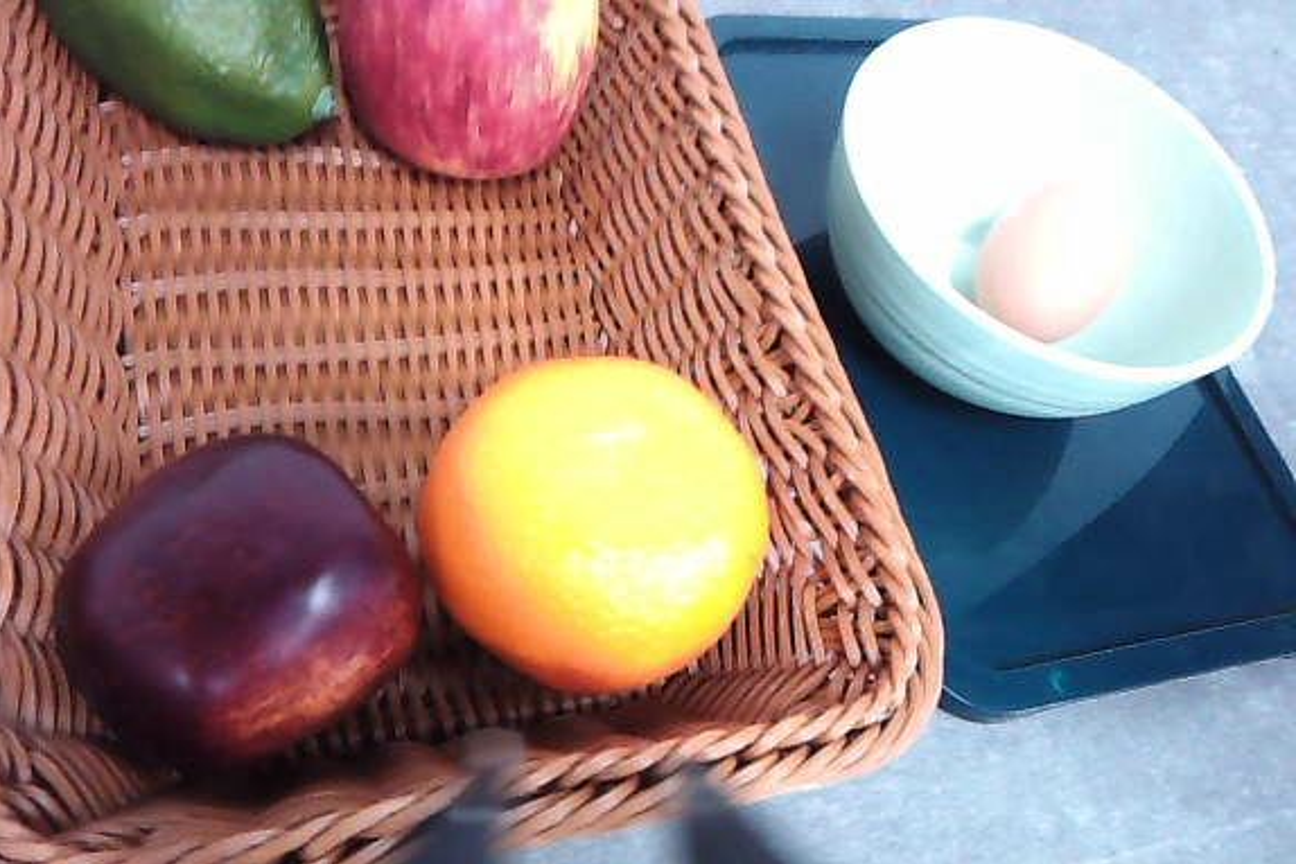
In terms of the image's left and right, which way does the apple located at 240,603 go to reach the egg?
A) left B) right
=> B
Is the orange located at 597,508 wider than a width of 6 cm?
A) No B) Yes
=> B
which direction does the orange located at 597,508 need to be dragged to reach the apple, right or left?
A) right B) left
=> B
